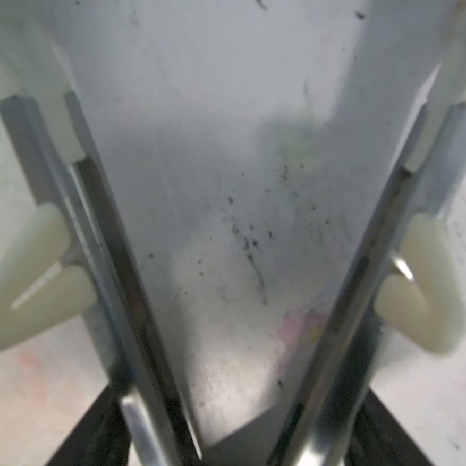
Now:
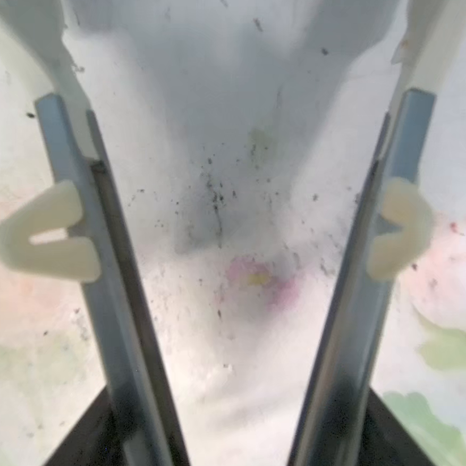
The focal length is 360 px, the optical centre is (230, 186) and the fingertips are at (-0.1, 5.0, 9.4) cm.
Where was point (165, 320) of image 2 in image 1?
[214, 403]
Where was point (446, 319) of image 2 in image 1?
out of view
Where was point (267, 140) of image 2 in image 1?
[301, 155]
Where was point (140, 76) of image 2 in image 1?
[117, 111]
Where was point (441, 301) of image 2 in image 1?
out of view
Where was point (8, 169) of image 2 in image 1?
out of view
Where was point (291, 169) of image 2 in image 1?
[341, 185]
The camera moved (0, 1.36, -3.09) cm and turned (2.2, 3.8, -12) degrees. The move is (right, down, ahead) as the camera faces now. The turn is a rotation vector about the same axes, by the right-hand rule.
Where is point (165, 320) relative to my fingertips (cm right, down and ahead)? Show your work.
In image 1: (214, 403)
Lens distortion: small
Without the rotation = (214, 403) rotated by (-2.2, -3.8, 12) degrees = (142, 413)
Disparity in y = 413 − 320 = 93 px
Pixels from centre = 413 − 186 = 227 px
Depth = (focal length × move down − pixels from centre × move ahead) / disparity = (360 × 1.36 − 227 × (-3.09)) / 93 = (489.6 − (-701.43)) / 93 = 1191.03 / 93 = 12.8 cm
Right of the camera ≈ -2.3 cm
Down from the camera ≈ 4.4 cm
Offset = (right, down, depth) − fingertips = (-2.3, 4.4, 12.8) − (-0.1, 5.0, 9.4) = (-2.2, -0.6, 3.4) cm
Between the fingers? no
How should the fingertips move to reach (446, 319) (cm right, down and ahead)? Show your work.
In image 1: out of view, so can't triangulate
Estimated depth ≈ 13.0 cm
Right of the camera ≈ 7.8 cm
Down from the camera ≈ 4.5 cm
Offset = (right, down, depth) − fingertips = (7.8, 4.5, 13.0) − (-0.1, 5.0, 9.4) = (7.9, -0.5, 3.6) cm
Between the fingers? no
